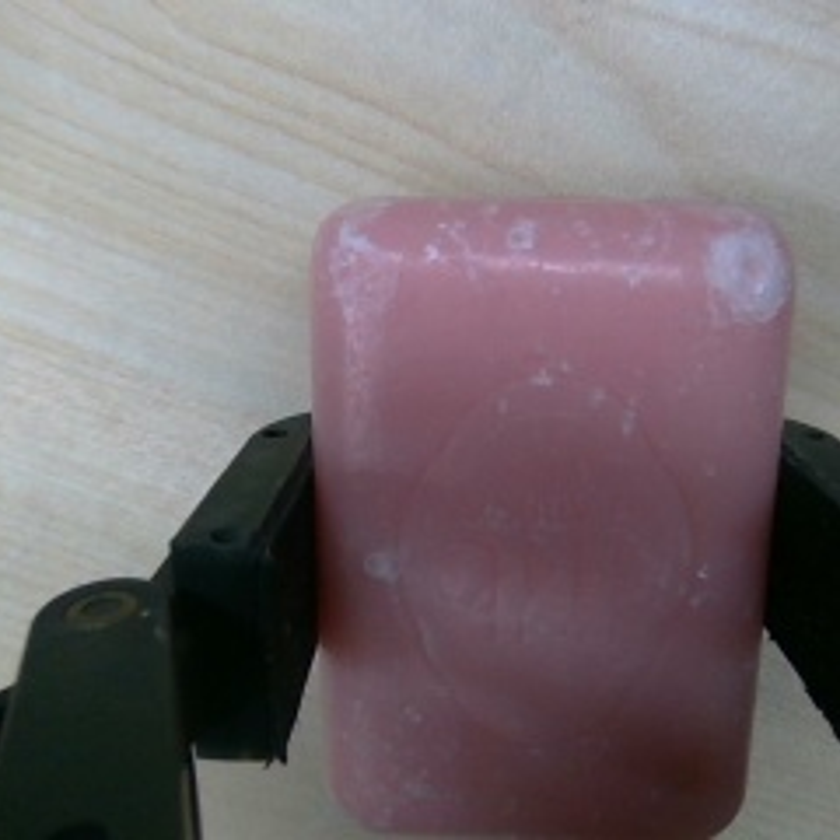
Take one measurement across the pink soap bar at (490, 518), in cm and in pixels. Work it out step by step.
Actual size ~ 4.8 cm
Opposite edges: (320, 518), (768, 518)
Size in the image = 768 - 320 = 448 px
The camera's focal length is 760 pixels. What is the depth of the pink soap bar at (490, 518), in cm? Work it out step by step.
Depth = focal length * actual size / size in the image = 760 * 4.8 / 448 = 8.1 cm
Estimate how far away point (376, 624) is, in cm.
8.3
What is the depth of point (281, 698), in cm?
7.6
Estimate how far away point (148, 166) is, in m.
0.112
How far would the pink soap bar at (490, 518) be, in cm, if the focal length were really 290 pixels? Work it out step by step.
Depth = focal length * actual size / size in the image = 290 * 4.8 / 448 = 3.1 cm
